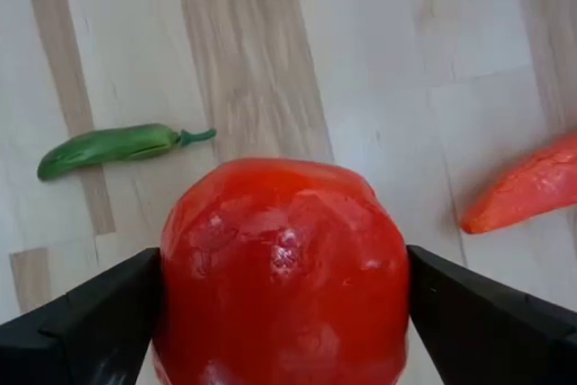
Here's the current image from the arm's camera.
Would a gripper entering from the right border of the photo reach the orange toy carrot at (551, 182) sooner than one entering from the left border? yes
If objects are stored in an array ordered by image column, with index 0 at the left, which gets index 0: the red pepper at (284, 325) or the orange toy carrot at (551, 182)? the red pepper
Turn the image a quarter turn anticlockwise: which of the orange toy carrot at (551, 182) or the red pepper at (284, 325) is then nearer the left-hand edge? the orange toy carrot
If they were exactly equal in size, which would fill less of the frame: the red pepper at (284, 325) or the orange toy carrot at (551, 182)? the orange toy carrot
